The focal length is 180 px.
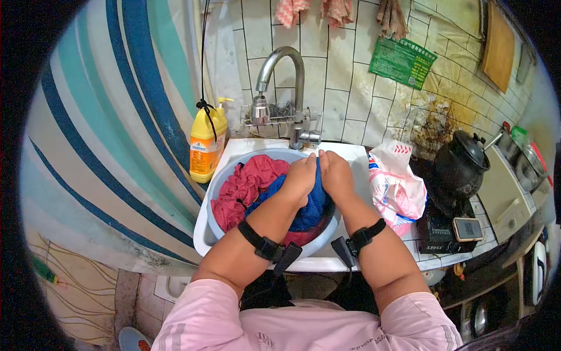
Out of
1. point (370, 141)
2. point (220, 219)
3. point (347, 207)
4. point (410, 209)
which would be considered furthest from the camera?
point (370, 141)

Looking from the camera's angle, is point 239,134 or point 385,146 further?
point 239,134

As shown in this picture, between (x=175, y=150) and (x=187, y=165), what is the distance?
7.3cm

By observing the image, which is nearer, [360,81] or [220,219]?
[220,219]

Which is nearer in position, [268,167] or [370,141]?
[268,167]

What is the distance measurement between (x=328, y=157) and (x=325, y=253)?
21.5 cm

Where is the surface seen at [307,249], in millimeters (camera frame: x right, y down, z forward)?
(28, 144, 377)

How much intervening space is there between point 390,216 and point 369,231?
0.135 meters

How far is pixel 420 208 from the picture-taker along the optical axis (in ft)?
1.335

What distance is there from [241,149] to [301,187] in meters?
0.335

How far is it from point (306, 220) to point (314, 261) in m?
0.096

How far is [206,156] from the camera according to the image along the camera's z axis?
455 mm

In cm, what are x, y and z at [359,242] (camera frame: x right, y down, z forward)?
(12.8, 11.7, 32.7)

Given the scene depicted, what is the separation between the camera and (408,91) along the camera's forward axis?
1.427 ft

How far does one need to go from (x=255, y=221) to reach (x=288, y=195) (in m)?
0.075

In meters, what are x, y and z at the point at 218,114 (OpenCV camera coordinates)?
(-0.224, -0.201, 0.467)

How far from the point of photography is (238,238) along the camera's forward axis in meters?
0.293

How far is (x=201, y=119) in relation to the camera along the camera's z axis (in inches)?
15.42

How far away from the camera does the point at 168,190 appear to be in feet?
1.160

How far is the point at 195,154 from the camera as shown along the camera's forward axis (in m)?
0.438

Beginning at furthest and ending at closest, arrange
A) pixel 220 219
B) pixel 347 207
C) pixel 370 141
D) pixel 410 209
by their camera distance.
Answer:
pixel 370 141
pixel 410 209
pixel 220 219
pixel 347 207

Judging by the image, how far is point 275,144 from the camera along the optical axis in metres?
0.597

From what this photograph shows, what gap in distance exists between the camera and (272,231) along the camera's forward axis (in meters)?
0.304
